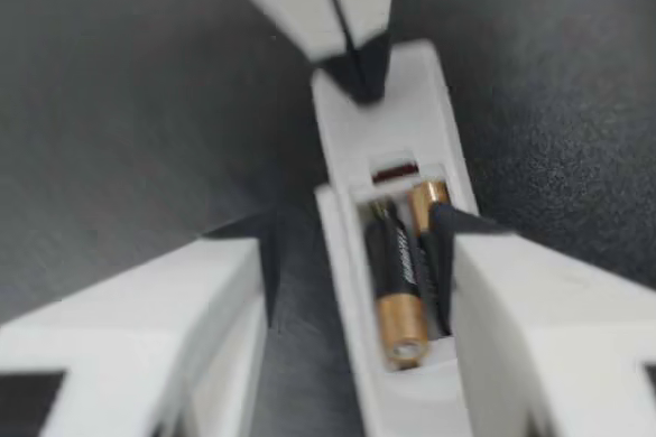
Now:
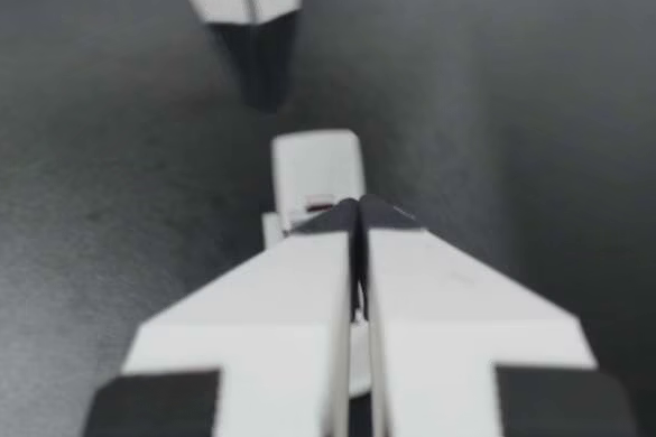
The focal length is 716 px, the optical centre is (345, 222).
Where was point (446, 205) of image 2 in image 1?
[592, 125]
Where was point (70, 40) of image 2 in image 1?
out of view
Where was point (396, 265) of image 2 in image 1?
moved
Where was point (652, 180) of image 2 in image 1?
out of view
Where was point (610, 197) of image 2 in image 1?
out of view
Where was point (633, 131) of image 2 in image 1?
out of view
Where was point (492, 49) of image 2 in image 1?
out of view
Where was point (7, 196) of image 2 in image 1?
out of view
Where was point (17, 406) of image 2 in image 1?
out of view
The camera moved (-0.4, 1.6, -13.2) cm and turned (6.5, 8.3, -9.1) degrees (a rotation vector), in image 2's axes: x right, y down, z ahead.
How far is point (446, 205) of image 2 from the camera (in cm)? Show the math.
Match in image 1: (592, 125)
Lens distortion: small
With the camera's turn undone = (592, 125) rotated by (-6.5, -8.3, 9.1) degrees = (485, 239)
Disparity in x = 485 - 446 = 39 px
Pixels from centre = 485 - 345 = 140 px
Depth = (focal length * move right - pixels from centre * move ahead) / disparity = (716 * (-0.4) - 140 * (-13.2)) / 39 = (-286.4 - (-1848)) / 39 = 1561.6 / 39 = 40.0 cm
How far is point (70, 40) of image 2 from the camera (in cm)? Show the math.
Match in image 1: out of view, so can't triangulate
Estimated depth ≈ 45.1 cm
